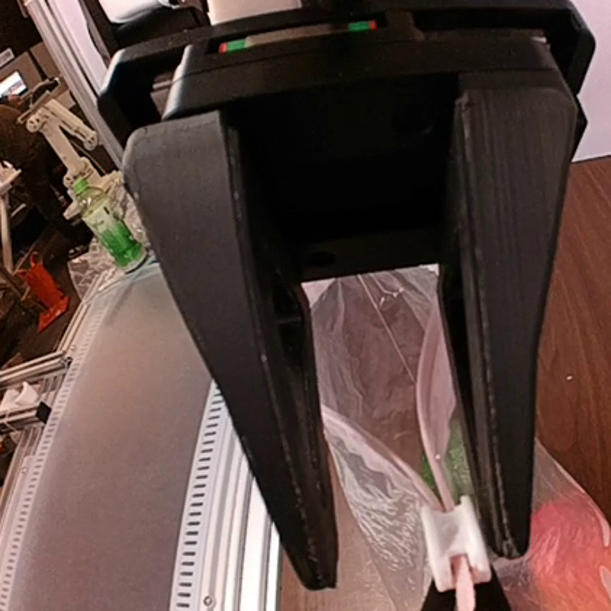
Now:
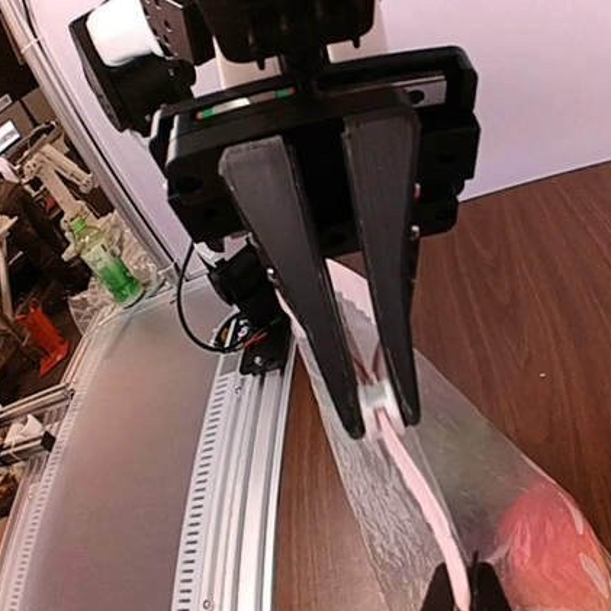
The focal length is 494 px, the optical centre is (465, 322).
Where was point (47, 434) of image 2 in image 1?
[42, 405]
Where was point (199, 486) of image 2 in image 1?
[201, 473]
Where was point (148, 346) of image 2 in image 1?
[150, 315]
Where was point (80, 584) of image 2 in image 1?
[75, 568]
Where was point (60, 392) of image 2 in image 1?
[56, 360]
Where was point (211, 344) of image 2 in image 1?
hidden
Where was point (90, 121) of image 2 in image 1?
[94, 76]
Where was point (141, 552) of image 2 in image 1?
[139, 539]
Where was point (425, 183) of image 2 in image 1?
moved
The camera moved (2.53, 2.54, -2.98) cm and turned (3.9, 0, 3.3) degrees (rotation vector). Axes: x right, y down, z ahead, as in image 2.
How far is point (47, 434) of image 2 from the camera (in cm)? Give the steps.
In image 1: (42, 405)
Lens distortion: too large to triangulate
Depth by eye ≈ 60.0 cm
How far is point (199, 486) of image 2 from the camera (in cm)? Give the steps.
In image 1: (201, 473)
Lens distortion: too large to triangulate
Depth by eye ≈ 48.4 cm
